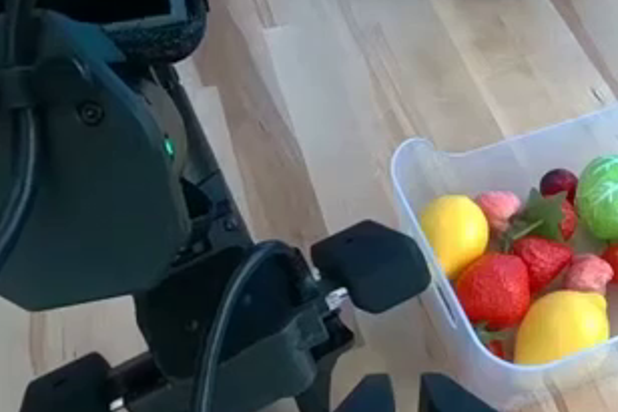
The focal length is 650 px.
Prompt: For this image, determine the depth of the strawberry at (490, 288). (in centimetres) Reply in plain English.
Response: The distance between the lens and the strawberry at (490, 288) is 34.9 cm.

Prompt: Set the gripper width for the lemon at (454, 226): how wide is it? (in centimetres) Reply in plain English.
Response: The breadth of the lemon at (454, 226) is about 3.4 cm.

